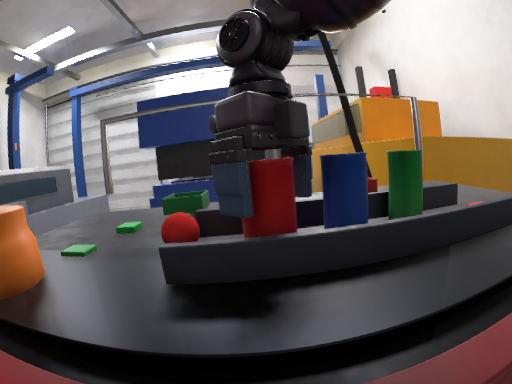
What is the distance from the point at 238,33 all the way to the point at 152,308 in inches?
10.29

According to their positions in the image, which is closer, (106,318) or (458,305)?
(458,305)

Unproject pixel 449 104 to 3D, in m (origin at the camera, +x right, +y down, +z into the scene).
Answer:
(2.342, -1.059, 2.275)

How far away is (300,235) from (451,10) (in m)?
3.417

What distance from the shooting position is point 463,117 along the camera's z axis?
6.834 feet

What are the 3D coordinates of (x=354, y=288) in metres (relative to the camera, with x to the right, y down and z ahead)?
(0.077, 0.075, 0.176)

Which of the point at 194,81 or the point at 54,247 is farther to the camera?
the point at 194,81

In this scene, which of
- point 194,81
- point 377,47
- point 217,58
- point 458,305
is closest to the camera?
point 458,305

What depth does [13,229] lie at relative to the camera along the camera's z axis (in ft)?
0.582

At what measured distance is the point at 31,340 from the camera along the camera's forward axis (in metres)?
0.120

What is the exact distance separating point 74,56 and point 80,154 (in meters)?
2.513

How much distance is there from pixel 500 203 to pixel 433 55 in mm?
3375

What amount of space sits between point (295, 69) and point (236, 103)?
19.724 feet

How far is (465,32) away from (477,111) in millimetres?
904

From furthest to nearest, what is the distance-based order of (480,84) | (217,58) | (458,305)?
(217,58)
(480,84)
(458,305)

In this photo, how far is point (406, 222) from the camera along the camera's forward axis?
20.9 centimetres

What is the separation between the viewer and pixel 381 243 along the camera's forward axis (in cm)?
21.1

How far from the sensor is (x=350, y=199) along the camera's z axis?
26.5 centimetres

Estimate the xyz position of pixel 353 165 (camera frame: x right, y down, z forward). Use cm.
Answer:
(10.7, -2.9, 26.0)

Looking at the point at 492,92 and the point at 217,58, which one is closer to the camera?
the point at 492,92

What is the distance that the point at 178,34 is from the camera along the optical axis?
413.3cm

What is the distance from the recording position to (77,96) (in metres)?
4.728

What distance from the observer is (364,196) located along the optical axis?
269 mm
